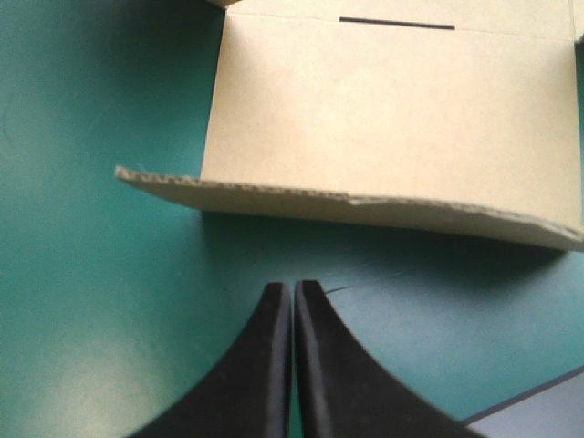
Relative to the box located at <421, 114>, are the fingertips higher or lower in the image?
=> In the image, the fingertips appear lower than the box located at <421, 114>.
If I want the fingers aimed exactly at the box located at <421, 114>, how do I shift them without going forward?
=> Getting the TCP in line with the box located at <421, 114> takes 0.065 meters to the right and 0.031 meters up.
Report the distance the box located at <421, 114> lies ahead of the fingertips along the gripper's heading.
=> Looking down the gripper's axis, the fingertips are behind the box located at <421, 114> by 0.120 meters.
